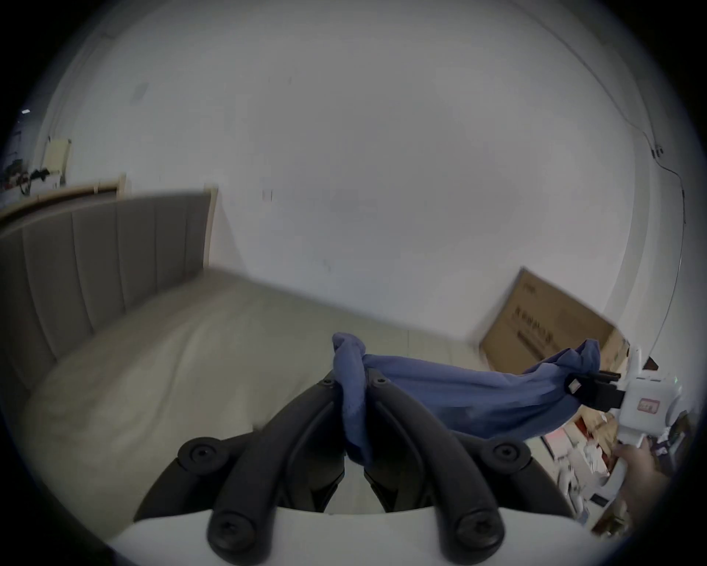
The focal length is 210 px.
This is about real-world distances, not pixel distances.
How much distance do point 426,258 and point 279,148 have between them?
776 millimetres

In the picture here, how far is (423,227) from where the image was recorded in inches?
32.02

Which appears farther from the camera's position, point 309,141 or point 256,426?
point 309,141

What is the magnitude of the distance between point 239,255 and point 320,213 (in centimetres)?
43.3

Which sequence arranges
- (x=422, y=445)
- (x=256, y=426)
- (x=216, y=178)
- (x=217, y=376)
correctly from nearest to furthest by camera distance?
(x=422, y=445)
(x=256, y=426)
(x=217, y=376)
(x=216, y=178)

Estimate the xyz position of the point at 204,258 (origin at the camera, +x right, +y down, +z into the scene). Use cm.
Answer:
(-71.4, -12.0, 83.5)

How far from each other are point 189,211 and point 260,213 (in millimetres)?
307

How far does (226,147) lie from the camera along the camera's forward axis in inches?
27.20

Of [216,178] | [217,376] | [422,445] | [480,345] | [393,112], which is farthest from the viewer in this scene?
[480,345]

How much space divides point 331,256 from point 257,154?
54.9 centimetres

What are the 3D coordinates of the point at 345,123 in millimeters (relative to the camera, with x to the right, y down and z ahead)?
(-34, -633, 668)

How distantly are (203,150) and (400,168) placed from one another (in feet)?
2.988

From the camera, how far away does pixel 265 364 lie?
491mm

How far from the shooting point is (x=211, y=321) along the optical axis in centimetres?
54.6

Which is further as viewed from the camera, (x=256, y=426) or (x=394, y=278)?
(x=394, y=278)

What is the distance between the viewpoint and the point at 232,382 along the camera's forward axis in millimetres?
399

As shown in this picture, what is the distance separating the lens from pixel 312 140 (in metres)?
0.696

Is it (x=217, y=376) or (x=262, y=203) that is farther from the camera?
(x=262, y=203)

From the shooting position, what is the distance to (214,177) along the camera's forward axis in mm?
739

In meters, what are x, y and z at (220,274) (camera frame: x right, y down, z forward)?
(-0.604, -0.044, 0.824)

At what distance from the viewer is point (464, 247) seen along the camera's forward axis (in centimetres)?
83.4

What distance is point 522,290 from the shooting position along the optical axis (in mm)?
818

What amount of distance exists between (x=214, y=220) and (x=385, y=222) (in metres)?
0.778
